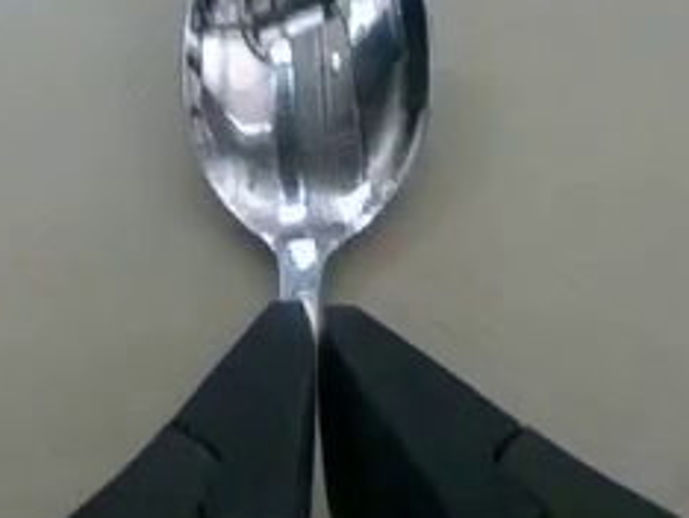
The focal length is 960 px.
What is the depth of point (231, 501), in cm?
6.1
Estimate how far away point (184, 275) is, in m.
0.13
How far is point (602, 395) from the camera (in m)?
0.12
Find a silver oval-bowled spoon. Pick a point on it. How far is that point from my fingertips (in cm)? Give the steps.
Where the fingertips would meet: at (317, 343), depth ~ 11.0 cm
Silver oval-bowled spoon: at (310, 25), depth ~ 12.9 cm
Ahead = object depth - fingertip depth = 12.9 - 11.0 = 1.9 cm
Right of the fingertips ~ 0.1 cm
Down from the fingertips ~ -4.0 cm
Total distance = sqrt(ahead**2 + right**2 + down**2) = sqrt(1.9**2 + 0.1**2 + (-4.0)**2) = 4.4 cm
